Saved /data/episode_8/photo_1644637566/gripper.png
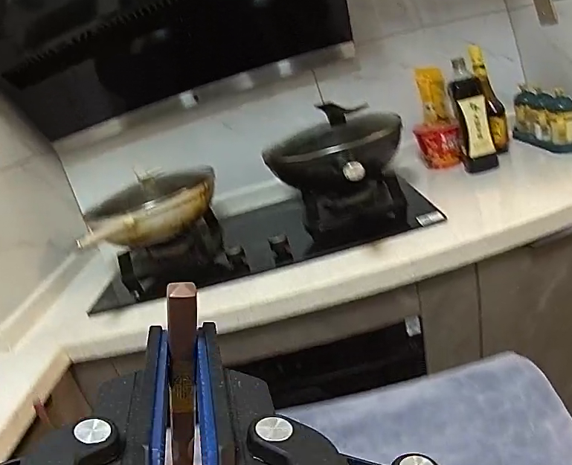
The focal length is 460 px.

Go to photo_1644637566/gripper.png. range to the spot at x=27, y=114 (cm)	110
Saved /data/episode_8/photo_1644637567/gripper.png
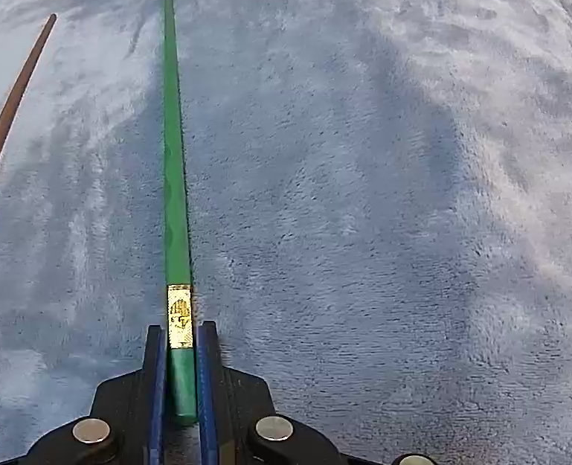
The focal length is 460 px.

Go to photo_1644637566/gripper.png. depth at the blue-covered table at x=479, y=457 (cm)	42
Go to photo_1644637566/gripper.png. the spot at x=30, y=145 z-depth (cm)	111
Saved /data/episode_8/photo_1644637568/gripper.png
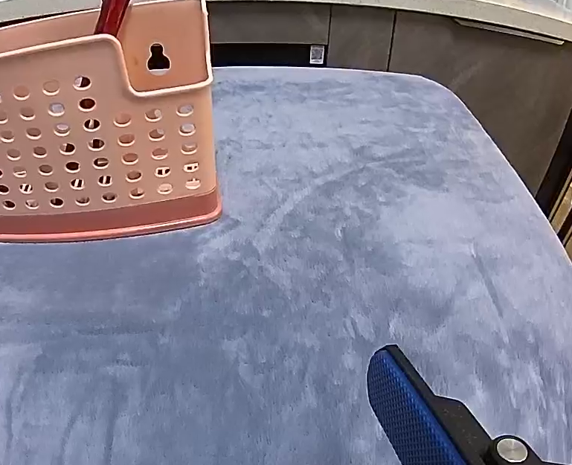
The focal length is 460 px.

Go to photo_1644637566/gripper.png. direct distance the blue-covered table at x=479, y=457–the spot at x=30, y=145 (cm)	124
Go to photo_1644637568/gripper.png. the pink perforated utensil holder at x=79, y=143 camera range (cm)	26
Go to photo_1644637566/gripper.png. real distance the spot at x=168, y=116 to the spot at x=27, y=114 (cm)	41
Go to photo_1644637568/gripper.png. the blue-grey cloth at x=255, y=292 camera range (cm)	29
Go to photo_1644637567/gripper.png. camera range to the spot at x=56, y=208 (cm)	16
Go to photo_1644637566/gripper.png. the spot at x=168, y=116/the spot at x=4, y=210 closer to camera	spot at x=4, y=210
